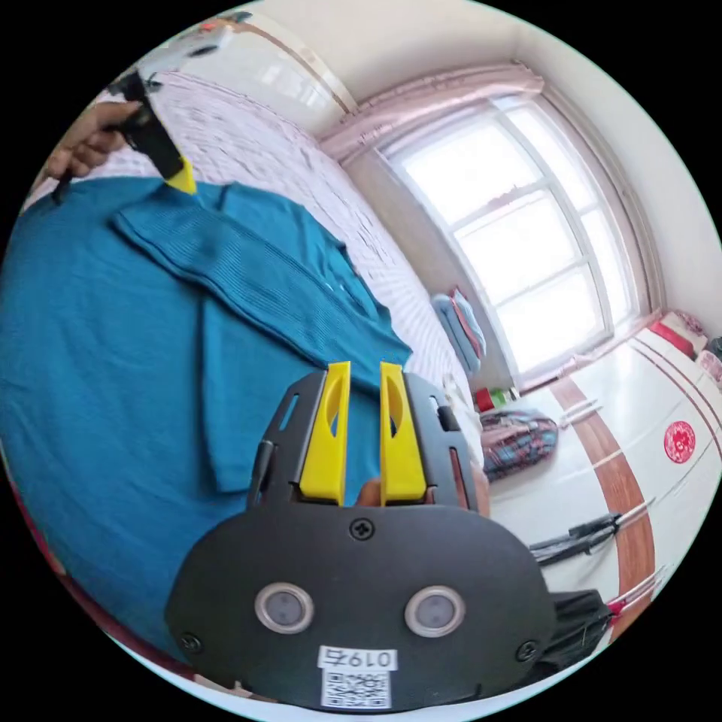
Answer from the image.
Question: Which is farther out, the spot at (326, 341) or the spot at (551, 357)?
Answer: the spot at (551, 357)

Question: Relative to the camera, is the spot at (534, 423) farther off than the spot at (487, 408)? Yes or no?
Answer: no

Question: Has the spot at (486, 345) got more than 100 centimeters of space between it and the camera? Yes or no?
Answer: yes

Question: Say whether the spot at (531, 511) sits closer to the lens than the spot at (518, 298) does. Yes or no?
Answer: yes

Question: Measure how far the spot at (551, 357) and the spot at (518, 298) are from each other. (Unit: cm)
Answer: roughly 107 centimeters

